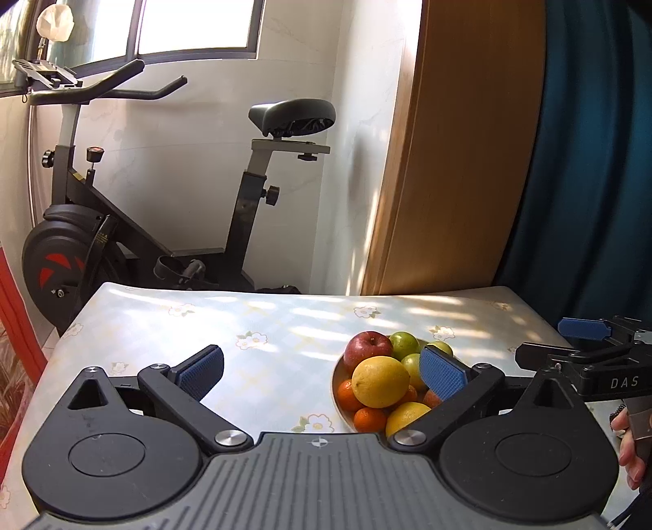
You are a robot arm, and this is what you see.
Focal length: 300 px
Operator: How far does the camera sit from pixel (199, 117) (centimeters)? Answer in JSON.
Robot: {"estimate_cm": 86.8}
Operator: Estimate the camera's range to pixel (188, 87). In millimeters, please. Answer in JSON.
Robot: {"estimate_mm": 804}
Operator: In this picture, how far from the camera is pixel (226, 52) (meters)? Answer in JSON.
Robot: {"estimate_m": 0.845}
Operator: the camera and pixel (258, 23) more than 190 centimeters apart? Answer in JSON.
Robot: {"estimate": false}
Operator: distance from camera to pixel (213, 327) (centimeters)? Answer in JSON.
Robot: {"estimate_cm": 44.1}
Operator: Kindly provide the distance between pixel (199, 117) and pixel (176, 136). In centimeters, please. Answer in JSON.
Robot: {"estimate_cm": 10.7}
